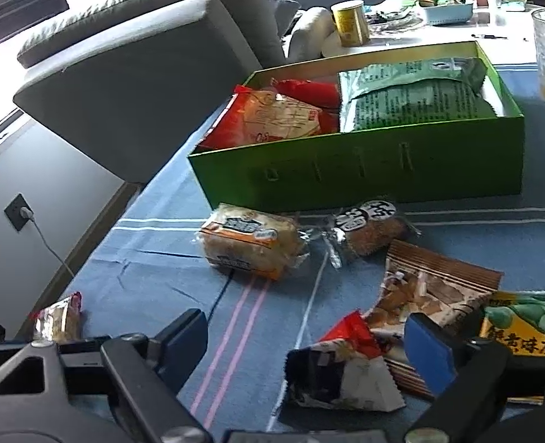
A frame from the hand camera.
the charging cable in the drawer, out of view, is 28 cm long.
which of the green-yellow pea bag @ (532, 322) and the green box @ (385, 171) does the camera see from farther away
the green box
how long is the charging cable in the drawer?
the charging cable in the drawer is 28 cm long.
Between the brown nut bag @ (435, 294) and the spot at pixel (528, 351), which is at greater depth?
the brown nut bag @ (435, 294)
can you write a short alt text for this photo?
a robot gripper reaches over a blue striped cloth scattered with packaged snacks, with an open box of more packets behind them.
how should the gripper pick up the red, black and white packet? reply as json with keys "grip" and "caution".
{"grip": "close gently around the sides of the packet", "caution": "don't squeeze hard or the contents could get crushed"}
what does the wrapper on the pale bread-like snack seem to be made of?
clear plastic film
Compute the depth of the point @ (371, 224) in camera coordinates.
27.6 cm
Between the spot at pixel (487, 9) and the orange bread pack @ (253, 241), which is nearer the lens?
the orange bread pack @ (253, 241)
